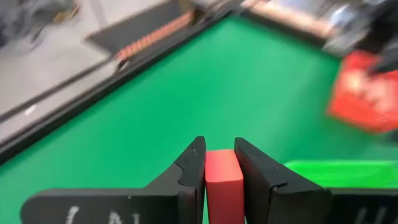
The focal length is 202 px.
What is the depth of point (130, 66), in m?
0.391
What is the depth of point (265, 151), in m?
0.311
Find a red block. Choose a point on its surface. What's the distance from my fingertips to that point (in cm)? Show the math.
Where the fingertips would meet: at (219, 149), depth ≈ 11.0 cm
Red block: at (224, 186), depth ≈ 7.4 cm
Forward = object depth - fingertip depth = 7.4 - 11.0 = -3.6 cm
Right of the fingertips ≈ -0.1 cm
Down from the fingertips ≈ 0.8 cm
Total distance = sqrt(forward^2 + right^2 + down^2) = sqrt((-3.6)^2 + (-0.1)^2 + 0.8^2) = 3.7 cm
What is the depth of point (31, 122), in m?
0.290
